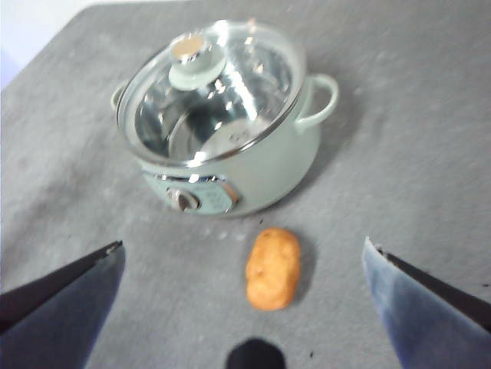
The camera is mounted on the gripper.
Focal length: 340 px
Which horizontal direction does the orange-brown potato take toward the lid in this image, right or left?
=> left
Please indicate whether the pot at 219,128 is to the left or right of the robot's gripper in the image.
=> left
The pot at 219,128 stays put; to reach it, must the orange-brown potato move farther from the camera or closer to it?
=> farther
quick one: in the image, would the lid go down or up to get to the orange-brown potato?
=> down
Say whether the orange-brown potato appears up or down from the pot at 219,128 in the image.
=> down
